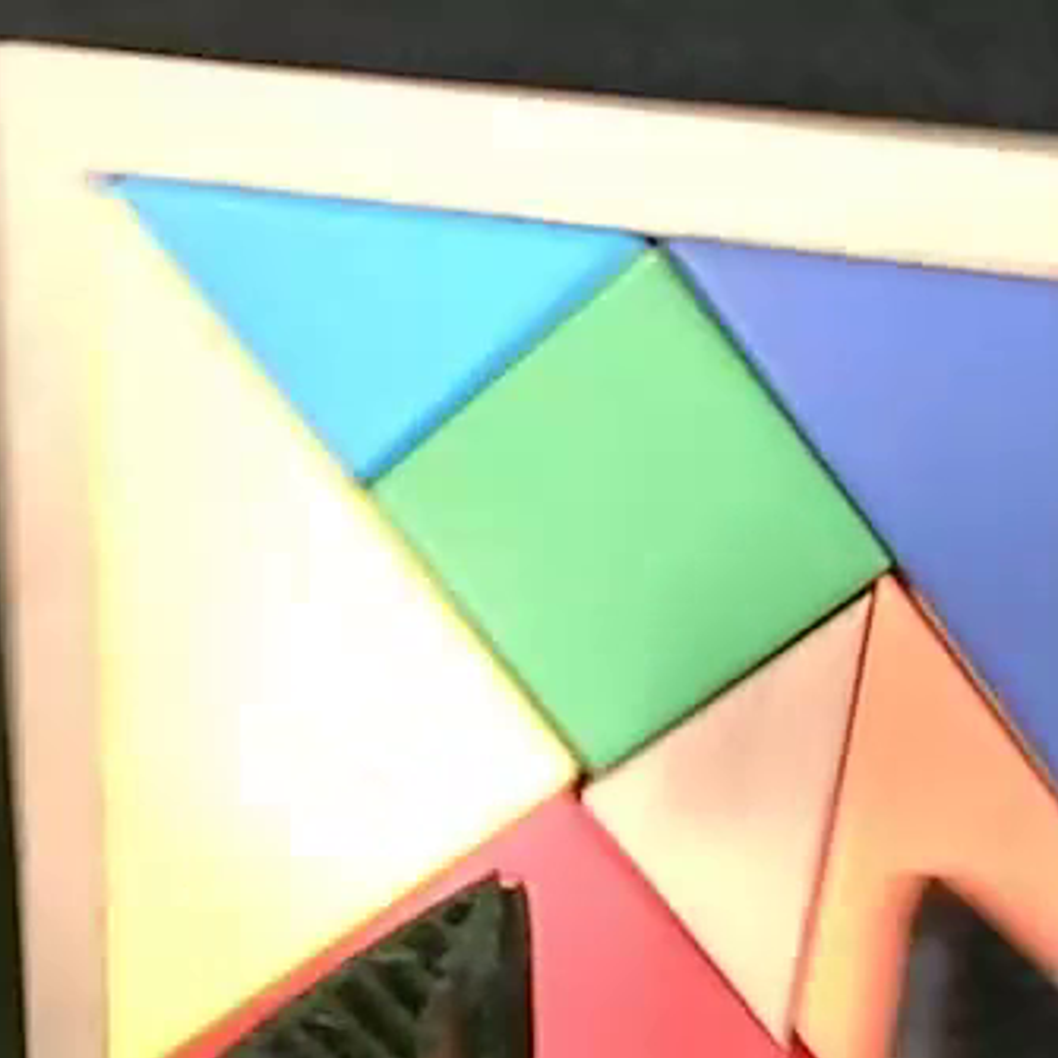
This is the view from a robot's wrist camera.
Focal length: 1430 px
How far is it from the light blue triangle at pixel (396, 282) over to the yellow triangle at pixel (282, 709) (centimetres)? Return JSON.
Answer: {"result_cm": 4.6}
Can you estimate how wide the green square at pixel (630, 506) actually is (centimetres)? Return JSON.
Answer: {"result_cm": 3.7}
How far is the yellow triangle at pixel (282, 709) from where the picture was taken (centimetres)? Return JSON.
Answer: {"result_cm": 15.3}
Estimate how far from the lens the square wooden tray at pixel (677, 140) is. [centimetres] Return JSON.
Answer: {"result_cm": 13.0}
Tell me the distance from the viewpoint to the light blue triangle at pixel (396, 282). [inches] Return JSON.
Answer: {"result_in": 5.4}
